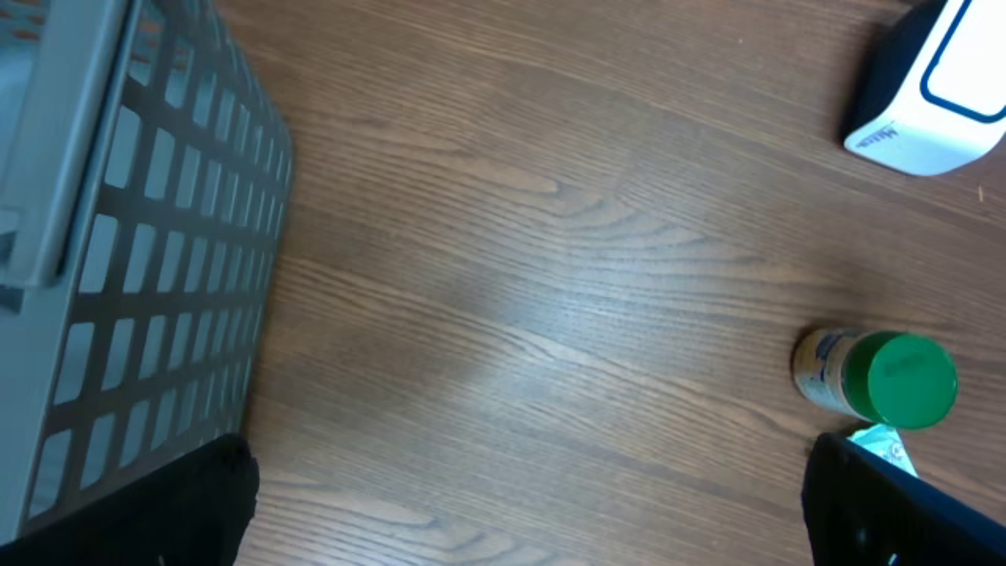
Is the jar under 40 mm across? (Y/N)
N
Toward the jar: does the grey slatted basket at pixel <148, 147> go closer to the camera or farther from the camera?
farther
one word, left or right: which side of the jar is the grey slatted basket at pixel <148, 147> on in the picture?
left
Vertically in the frame, which direction is the jar from the grey slatted basket at pixel <148, 147>: down or up?
down
